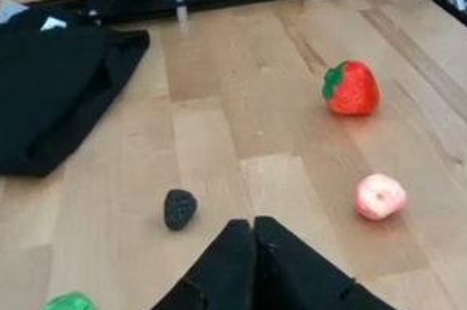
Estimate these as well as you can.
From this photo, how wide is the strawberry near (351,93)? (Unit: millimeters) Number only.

44

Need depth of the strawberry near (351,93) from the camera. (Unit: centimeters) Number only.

40.9

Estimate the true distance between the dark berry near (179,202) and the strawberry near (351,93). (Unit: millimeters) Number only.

172

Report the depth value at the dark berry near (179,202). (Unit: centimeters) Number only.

34.3

